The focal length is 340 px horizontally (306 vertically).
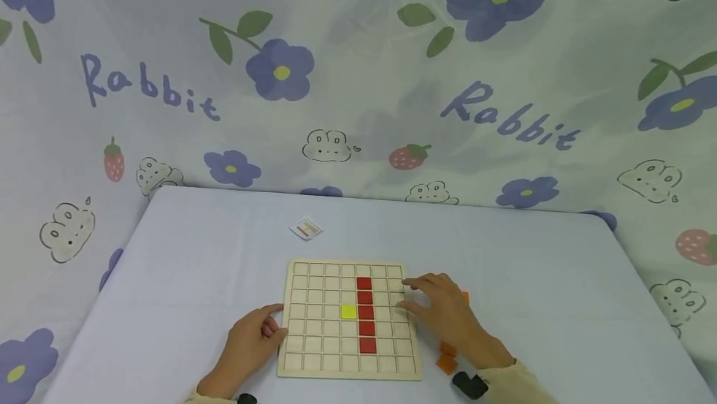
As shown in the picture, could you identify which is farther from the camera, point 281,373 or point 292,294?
point 292,294

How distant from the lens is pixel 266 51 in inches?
19.17

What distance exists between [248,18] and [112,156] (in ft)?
1.15

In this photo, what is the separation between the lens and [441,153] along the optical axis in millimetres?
656

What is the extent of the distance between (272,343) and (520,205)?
2.028 feet

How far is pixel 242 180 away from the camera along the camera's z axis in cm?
71.7

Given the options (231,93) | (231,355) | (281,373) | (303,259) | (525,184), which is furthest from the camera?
(525,184)

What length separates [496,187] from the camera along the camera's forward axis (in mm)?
736

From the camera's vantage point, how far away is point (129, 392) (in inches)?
17.17

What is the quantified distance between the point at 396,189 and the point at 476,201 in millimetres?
185

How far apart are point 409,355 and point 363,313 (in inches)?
3.88

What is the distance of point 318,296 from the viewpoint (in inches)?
23.07

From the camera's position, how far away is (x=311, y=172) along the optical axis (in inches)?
27.83

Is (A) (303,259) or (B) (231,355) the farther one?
(A) (303,259)

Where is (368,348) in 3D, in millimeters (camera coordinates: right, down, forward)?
(15, 257, 536)

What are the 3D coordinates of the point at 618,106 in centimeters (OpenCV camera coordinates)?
(40.1, -16.5, 56.8)

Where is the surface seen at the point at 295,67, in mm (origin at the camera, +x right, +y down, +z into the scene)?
(-96, -226, 507)

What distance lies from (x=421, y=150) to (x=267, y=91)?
0.982 ft

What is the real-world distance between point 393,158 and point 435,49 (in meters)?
0.23

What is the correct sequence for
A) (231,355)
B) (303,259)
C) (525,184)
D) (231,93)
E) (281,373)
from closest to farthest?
(231,355), (281,373), (231,93), (303,259), (525,184)

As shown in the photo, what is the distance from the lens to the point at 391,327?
0.56m

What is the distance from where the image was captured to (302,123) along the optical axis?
596 millimetres

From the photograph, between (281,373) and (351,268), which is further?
(351,268)
